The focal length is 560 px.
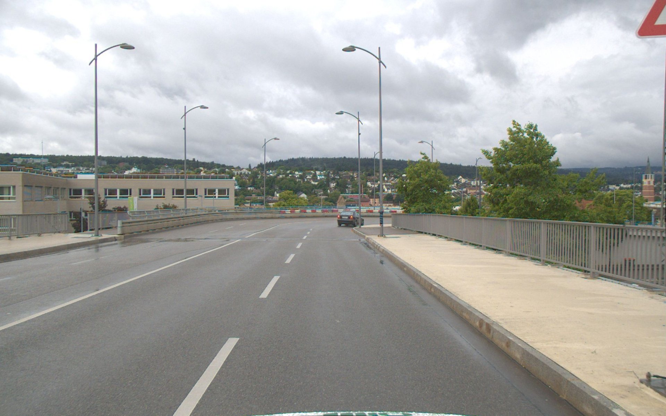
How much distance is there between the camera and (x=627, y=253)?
9438mm

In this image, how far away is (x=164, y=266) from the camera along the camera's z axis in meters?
14.1

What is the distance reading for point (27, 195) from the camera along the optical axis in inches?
2491

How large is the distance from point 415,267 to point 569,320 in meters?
6.22

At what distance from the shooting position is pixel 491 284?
9.69 m

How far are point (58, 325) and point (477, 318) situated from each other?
213 inches

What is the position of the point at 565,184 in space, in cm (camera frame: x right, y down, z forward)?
(1135, -94, 2793)

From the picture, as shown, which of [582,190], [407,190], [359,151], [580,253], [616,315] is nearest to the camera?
[616,315]

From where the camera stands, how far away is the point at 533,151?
28568 millimetres

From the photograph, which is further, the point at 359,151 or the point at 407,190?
the point at 359,151

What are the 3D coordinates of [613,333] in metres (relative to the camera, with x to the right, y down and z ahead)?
(2.92, 1.31, 5.96)

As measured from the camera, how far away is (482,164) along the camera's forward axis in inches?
1159

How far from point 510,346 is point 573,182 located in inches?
978

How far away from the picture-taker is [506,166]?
29.5m

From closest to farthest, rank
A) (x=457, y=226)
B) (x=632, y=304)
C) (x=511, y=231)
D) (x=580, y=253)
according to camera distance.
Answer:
(x=632, y=304) < (x=580, y=253) < (x=511, y=231) < (x=457, y=226)

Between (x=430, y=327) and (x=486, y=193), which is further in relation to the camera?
(x=486, y=193)

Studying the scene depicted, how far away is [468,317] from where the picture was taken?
7872mm

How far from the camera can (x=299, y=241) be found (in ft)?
81.1

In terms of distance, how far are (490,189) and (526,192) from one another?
1819 millimetres

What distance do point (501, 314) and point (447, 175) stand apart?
32.9 meters

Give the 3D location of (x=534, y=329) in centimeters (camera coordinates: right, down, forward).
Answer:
(220, 133, 628)

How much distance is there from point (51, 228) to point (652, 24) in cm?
2779

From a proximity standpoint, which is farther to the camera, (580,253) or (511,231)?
(511,231)
